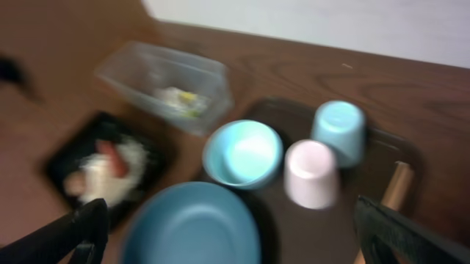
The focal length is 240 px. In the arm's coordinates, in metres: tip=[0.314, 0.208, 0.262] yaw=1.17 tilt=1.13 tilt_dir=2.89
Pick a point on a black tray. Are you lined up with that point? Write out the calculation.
Black tray: at (307, 235)
Where the gripper would land if lowered vertically: below the image
Error right in the image ≈ 0.025 m
Error up in the image ≈ 0.062 m
Image right, in the arm's axes = (cos(yaw), sin(yaw)) = (cos(1.17), sin(1.17)) = (0.390, 0.921)
Image up, in the arm's axes = (-sin(yaw), cos(yaw)) = (-0.921, 0.390)
Move = error right × image right + error up × image up = 0.025 × (0.390, 0.921) + 0.062 × (-0.921, 0.390) = (-0.047, 0.047) m
Goal = tip + move = (0.314, 0.208) + (-0.047, 0.047) = (0.267, 0.255) m
Length of the move = √((-0.047)² + 0.047²) = 0.066 m
Lined up (within 0.02 m)? 0.066 ≥ 0.02, so no
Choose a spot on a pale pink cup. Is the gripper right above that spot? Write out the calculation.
Pale pink cup: at (311, 177)
Where the gripper would land if lowered vertically: below the image
Error right in the image ≈ 0.042 m
Error up in the image ≈ 0.106 m
Image right, in the arm's axes = (cos(yaw), sin(yaw)) = (cos(1.17), sin(1.17)) = (0.390, 0.921)
Image up, in the arm's axes = (-sin(yaw), cos(yaw)) = (-0.921, 0.390)
Move = error right × image right + error up × image up = 0.042 × (0.390, 0.921) + 0.106 × (-0.921, 0.390) = (-0.081, 0.080) m
Goal = tip + move = (0.314, 0.208) + (-0.081, 0.080) = (0.233, 0.288) m
Length of the move = √((-0.081)² + 0.080²) = 0.114 m
Lined up (within 0.02 m)? 0.114 ≥ 0.02, so no
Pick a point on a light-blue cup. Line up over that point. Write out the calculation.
Light-blue cup: at (338, 129)
Where the gripper would land if lowered vertically: below the image
Error right in the image ≈ 0.089 m
Error up in the image ≈ 0.168 m
Image right, in the arm's axes = (cos(yaw), sin(yaw)) = (cos(1.17), sin(1.17)) = (0.390, 0.921)
Image up, in the arm's axes = (-sin(yaw), cos(yaw)) = (-0.921, 0.390)
Move = error right × image right + error up × image up = 0.089 × (0.390, 0.921) + 0.168 × (-0.921, 0.390) = (-0.120, 0.147) m
Goal = tip + move = (0.314, 0.208) + (-0.120, 0.147) = (0.194, 0.355) m
Length of the move = √((-0.120)² + 0.147²) = 0.190 m
Lined up before moving (within 0.02 m)? 0.190 ≥ 0.02, so no
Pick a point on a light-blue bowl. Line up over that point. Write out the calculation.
Light-blue bowl: at (242, 155)
Where the gripper would land if lowered vertically: below the image
Error right in the image ≈ -0.062 m
Error up in the image ≈ 0.203 m
Image right, in the arm's axes = (cos(yaw), sin(yaw)) = (cos(1.17), sin(1.17)) = (0.390, 0.921)
Image up, in the arm's axes = (-sin(yaw), cos(yaw)) = (-0.921, 0.390)
Move = error right × image right + error up × image up = -0.062 × (0.390, 0.921) + 0.203 × (-0.921, 0.390) = (-0.211, 0.022) m
Goal = tip + move = (0.314, 0.208) + (-0.211, 0.022) = (0.103, 0.230) m
Length of the move = √((-0.211)² + 0.022²) = 0.212 m
Lined up before moving (within 0.02 m)? 0.212 ≥ 0.02, so no
